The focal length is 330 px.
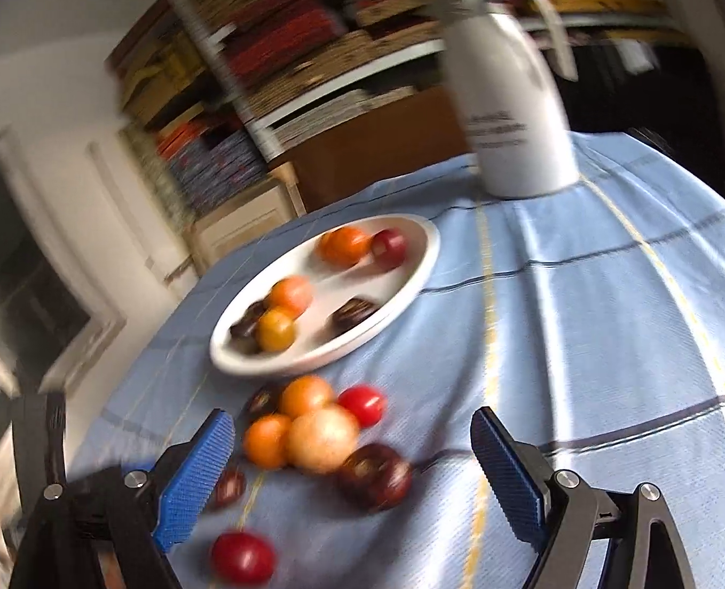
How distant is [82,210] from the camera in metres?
1.02

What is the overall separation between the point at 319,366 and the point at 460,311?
0.12 m

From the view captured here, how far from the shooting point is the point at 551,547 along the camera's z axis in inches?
1.71

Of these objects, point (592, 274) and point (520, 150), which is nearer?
point (592, 274)

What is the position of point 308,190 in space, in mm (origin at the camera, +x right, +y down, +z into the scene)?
(-216, -428, 1290)

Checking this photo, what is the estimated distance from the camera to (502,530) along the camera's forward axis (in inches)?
4.42

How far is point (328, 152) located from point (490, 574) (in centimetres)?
130.6

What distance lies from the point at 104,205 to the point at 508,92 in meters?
1.57

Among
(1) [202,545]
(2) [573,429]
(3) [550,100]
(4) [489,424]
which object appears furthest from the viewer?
(3) [550,100]

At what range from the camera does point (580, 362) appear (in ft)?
0.54

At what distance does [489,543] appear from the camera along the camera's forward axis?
10.9 centimetres

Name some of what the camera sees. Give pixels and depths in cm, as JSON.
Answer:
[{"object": "red fruit", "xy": [243, 558], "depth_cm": 12.1}]

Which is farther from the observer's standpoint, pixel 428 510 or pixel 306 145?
pixel 306 145

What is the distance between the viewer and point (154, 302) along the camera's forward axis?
131.0 centimetres

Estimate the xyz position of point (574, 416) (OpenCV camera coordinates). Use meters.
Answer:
(0.114, 0.062, 0.140)

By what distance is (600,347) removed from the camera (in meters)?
0.16

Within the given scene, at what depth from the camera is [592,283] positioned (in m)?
0.21

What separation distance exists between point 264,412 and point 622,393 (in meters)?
0.24
